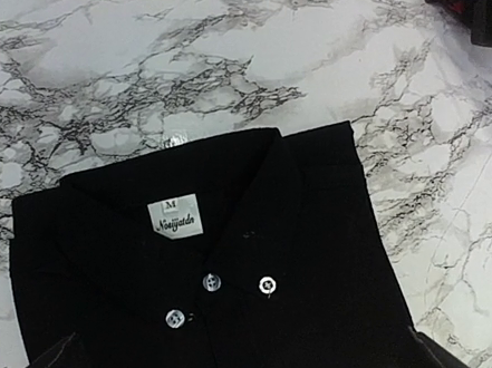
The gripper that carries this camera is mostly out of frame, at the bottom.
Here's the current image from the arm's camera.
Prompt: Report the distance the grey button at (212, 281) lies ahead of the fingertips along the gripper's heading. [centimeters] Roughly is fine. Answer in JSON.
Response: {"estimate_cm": 12}

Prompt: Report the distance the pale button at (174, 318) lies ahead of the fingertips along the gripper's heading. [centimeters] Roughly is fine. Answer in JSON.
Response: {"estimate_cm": 9}

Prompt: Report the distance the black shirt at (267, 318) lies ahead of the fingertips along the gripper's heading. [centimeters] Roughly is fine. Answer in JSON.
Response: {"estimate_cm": 11}

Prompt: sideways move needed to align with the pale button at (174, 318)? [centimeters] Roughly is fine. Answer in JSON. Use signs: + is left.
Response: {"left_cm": 4}

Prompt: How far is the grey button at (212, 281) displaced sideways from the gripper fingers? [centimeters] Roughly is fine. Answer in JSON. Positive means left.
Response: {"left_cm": 2}

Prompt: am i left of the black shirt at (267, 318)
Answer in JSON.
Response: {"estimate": true}

